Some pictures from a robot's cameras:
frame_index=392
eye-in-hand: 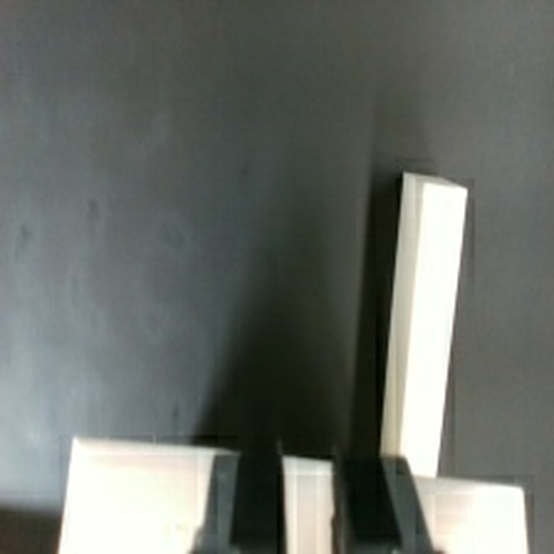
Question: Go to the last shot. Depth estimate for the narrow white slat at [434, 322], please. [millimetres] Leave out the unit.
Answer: 192

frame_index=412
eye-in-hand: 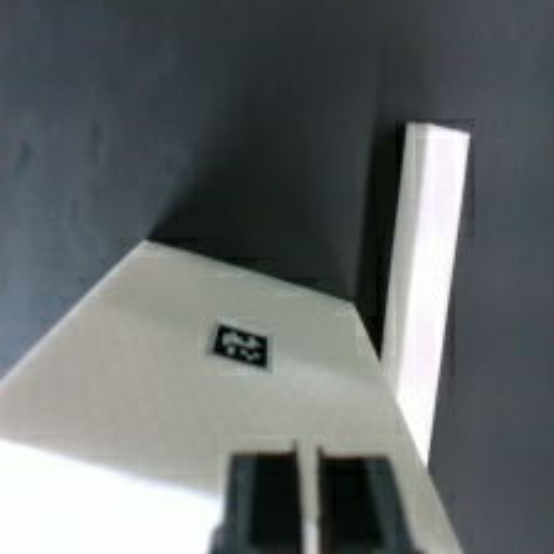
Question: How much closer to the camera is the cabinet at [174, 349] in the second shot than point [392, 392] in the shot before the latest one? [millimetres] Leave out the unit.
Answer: 80

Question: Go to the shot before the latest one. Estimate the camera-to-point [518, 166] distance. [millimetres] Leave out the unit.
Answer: 213

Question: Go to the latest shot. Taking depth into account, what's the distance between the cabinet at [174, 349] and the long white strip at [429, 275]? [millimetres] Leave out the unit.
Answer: 125

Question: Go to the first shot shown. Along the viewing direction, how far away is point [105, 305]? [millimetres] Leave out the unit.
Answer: 218

